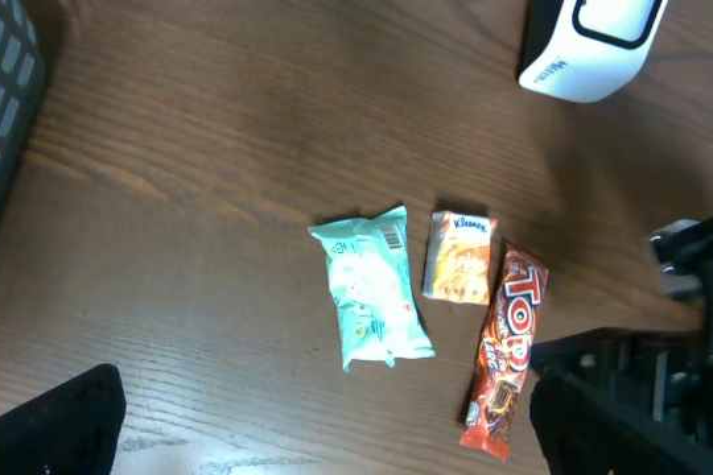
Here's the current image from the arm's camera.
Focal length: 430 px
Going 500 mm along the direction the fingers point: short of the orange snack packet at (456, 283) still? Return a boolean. false
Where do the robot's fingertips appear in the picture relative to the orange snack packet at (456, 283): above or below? below
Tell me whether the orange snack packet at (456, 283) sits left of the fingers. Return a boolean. false
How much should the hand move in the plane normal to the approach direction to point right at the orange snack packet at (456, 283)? right: 106 mm, then down: 113 mm
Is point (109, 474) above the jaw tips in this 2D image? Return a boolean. false
